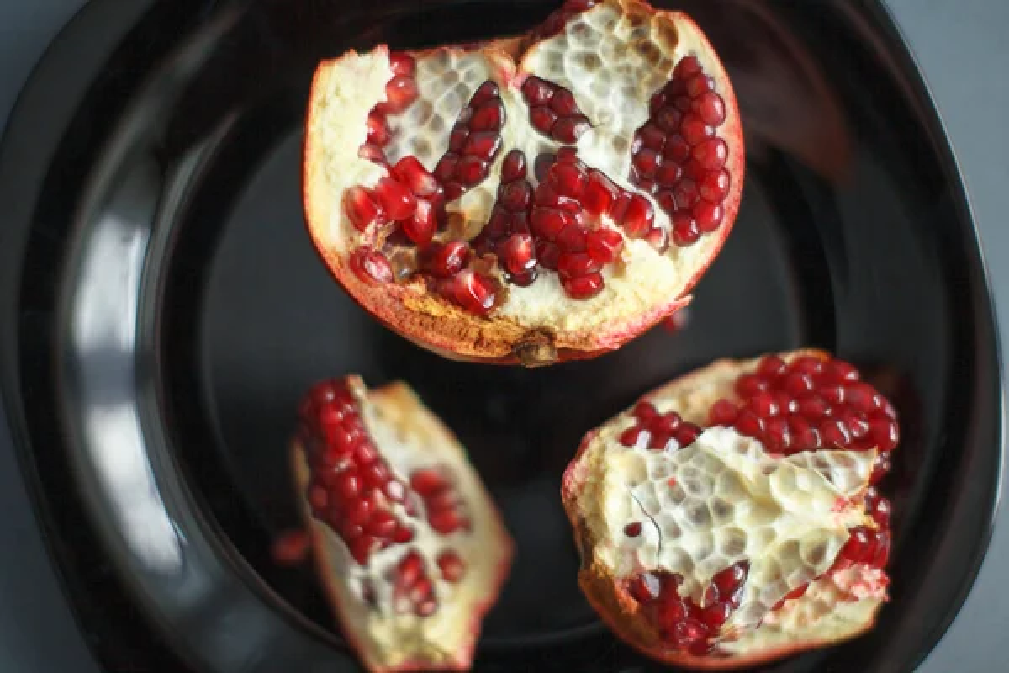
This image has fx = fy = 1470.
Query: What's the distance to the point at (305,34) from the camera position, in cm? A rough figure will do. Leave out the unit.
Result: 31
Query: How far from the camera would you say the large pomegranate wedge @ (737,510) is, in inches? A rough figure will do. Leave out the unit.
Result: 11
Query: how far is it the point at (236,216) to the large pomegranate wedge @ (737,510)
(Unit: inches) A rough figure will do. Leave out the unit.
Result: 5
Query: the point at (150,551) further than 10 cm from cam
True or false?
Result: true
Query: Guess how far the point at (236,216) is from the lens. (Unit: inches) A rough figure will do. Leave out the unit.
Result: 12
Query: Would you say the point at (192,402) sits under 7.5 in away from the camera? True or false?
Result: false
